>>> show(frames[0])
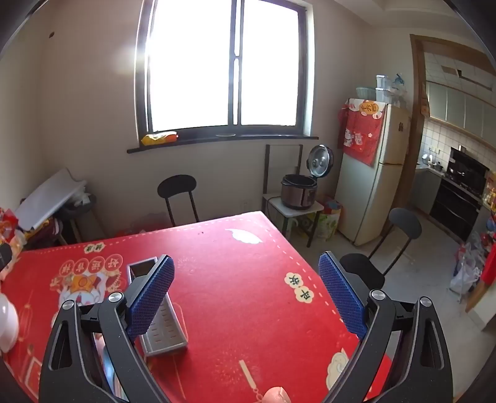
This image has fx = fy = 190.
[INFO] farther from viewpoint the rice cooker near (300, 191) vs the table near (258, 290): the rice cooker
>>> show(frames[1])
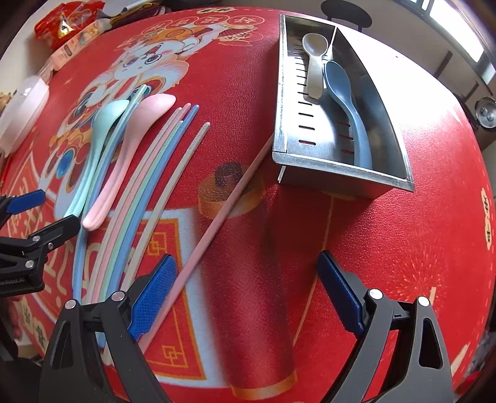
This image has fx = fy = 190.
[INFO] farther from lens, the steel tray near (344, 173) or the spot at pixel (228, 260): the spot at pixel (228, 260)
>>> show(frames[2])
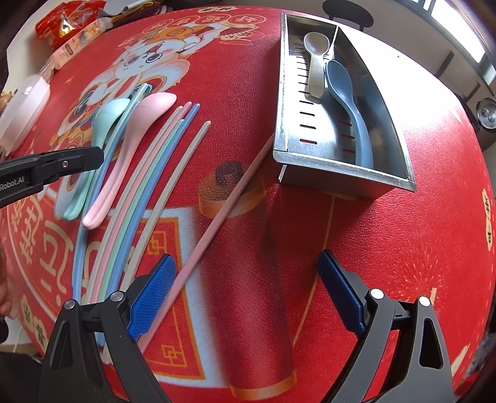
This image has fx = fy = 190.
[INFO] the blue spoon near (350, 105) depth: 132 mm
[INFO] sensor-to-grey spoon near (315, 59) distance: 154 mm
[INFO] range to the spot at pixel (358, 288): 72 mm
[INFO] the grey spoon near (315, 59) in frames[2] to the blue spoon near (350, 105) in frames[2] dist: 78 mm
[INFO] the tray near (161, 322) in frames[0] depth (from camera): 359 mm
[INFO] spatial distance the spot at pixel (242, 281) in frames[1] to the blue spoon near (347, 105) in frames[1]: 164 mm
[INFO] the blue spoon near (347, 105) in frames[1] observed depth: 133 mm
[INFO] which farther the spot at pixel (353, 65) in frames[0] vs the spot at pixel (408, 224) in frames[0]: the spot at pixel (353, 65) in frames[0]
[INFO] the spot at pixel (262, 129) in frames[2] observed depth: 145 mm
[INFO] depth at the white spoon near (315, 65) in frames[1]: 150 mm
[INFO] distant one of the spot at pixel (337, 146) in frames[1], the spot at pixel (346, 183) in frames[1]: the spot at pixel (337, 146) in frames[1]
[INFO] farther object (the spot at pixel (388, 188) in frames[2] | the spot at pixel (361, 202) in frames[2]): the spot at pixel (361, 202) in frames[2]
